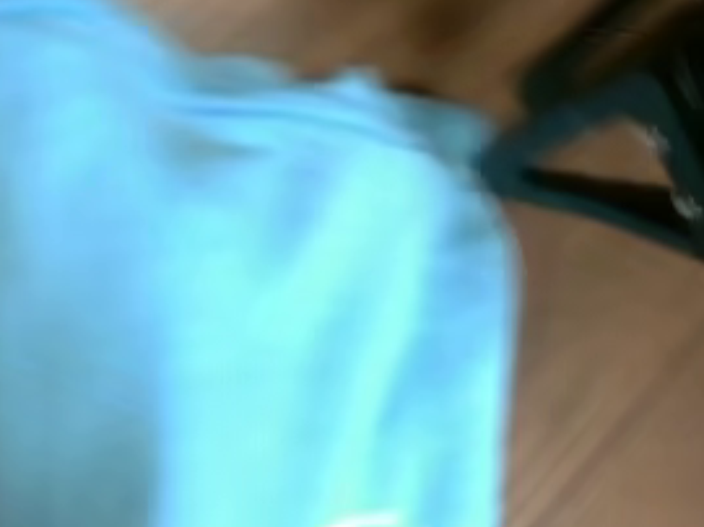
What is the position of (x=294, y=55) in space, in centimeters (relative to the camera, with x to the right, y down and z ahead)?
(-1.8, -6.3, 26.4)

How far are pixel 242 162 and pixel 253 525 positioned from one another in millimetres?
113

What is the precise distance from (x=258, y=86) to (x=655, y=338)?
0.616 feet

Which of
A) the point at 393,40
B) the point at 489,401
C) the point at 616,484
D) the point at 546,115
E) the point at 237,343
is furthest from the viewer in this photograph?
the point at 616,484

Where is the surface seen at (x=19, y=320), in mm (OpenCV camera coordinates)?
(-92, 16, 228)

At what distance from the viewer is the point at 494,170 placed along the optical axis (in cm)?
24.5

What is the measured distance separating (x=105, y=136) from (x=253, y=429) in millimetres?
98

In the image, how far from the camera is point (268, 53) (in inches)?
10.28

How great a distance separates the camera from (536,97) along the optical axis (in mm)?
238

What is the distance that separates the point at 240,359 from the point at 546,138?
10.9 centimetres

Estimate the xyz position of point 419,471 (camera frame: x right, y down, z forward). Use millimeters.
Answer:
(23, 72, 289)

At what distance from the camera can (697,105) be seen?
0.598 ft

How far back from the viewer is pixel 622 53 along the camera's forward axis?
0.713ft

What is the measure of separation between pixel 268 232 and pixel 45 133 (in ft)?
0.229

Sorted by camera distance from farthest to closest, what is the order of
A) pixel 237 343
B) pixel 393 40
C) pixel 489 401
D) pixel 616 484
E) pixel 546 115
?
pixel 616 484 → pixel 489 401 → pixel 393 40 → pixel 237 343 → pixel 546 115

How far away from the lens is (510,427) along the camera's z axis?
314mm

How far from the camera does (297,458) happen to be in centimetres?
26.6

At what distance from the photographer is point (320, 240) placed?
10.46 inches

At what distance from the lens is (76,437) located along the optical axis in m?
0.233

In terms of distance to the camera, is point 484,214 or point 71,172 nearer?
point 71,172

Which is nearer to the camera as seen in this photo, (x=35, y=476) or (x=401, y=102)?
(x=35, y=476)

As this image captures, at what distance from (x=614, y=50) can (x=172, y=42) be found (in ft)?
0.401

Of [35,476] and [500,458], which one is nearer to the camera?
[35,476]
